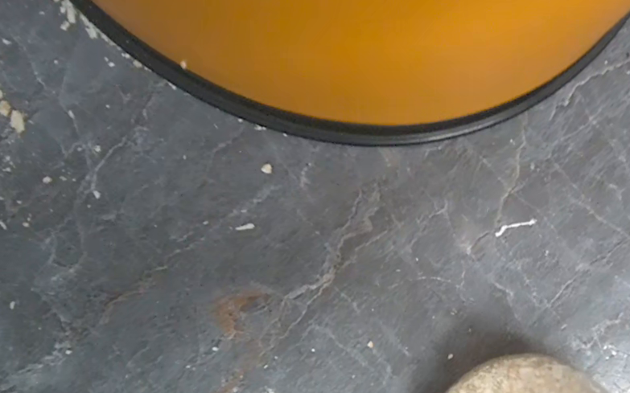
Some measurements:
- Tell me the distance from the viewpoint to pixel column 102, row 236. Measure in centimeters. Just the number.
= 19.7
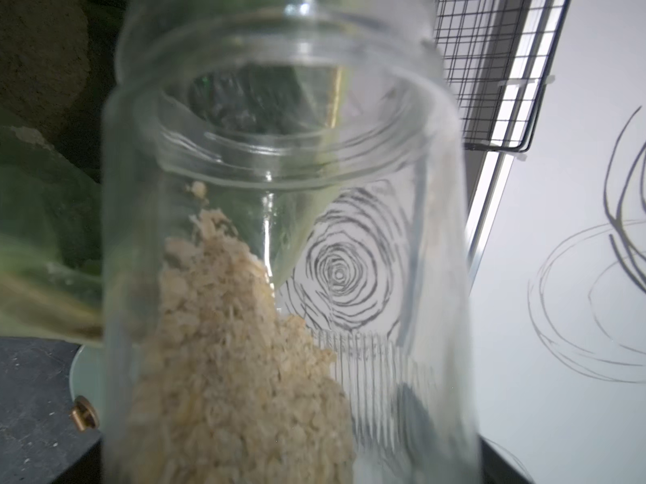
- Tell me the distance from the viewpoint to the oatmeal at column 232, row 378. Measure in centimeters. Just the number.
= 7.1
